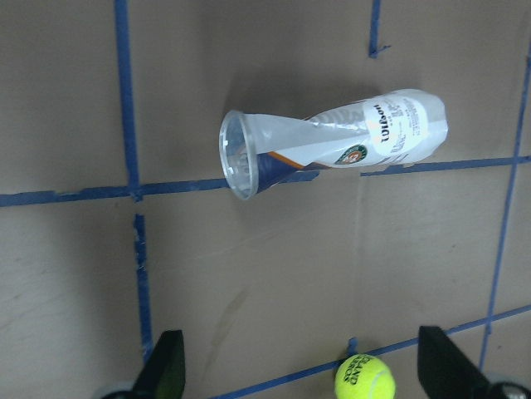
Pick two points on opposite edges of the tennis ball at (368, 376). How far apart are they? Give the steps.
True size ≈ 6.3 cm
Edge pixels: (336, 376), (392, 376)
Size in the image = 392 − 336 = 56 px
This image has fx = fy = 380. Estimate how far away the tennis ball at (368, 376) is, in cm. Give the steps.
Depth = focal length × true size / size in the image = 380 × 6.3 / 56 = 42.8 cm
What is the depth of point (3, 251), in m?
0.312
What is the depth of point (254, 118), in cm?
29.5
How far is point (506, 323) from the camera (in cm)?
59.4
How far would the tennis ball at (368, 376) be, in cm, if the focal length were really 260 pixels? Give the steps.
Depth = focal length × true size / size in the image = 260 × 6.3 / 56 = 29.2 cm
